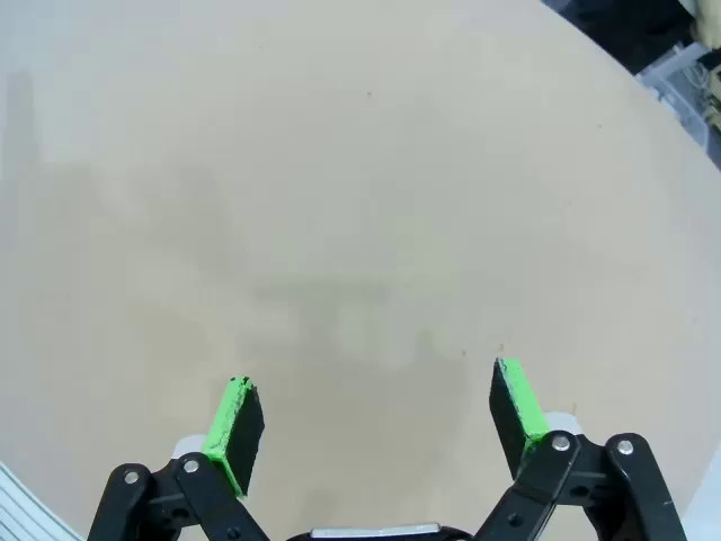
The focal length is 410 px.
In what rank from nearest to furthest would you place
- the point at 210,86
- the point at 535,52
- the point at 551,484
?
1. the point at 551,484
2. the point at 210,86
3. the point at 535,52

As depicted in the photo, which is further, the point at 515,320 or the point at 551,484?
the point at 515,320

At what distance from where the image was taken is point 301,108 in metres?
0.259

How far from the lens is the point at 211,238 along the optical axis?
0.803 ft

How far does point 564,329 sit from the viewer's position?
10.58 inches

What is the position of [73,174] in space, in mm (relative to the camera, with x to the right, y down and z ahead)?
(-207, -75, 235)

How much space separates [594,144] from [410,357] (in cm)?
23.0

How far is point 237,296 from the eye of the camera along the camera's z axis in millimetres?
244

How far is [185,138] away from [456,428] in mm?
267

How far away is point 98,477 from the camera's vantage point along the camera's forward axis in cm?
22.0

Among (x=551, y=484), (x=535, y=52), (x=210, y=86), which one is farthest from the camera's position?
(x=535, y=52)

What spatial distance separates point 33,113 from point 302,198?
9.64 inches

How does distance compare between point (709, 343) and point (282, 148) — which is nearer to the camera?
point (282, 148)

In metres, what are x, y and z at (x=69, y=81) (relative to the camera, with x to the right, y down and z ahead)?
(-0.235, -0.158, 0.239)

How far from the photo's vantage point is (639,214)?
28.7 centimetres

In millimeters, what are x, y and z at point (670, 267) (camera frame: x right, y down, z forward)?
(274, -10, 288)

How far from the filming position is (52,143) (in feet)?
0.769

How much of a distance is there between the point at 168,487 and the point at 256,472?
17.0 cm

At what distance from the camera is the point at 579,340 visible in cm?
27.0

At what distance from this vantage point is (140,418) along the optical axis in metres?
0.229

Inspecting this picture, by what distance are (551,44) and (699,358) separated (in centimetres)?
32.2

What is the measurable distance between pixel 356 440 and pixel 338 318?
79 millimetres
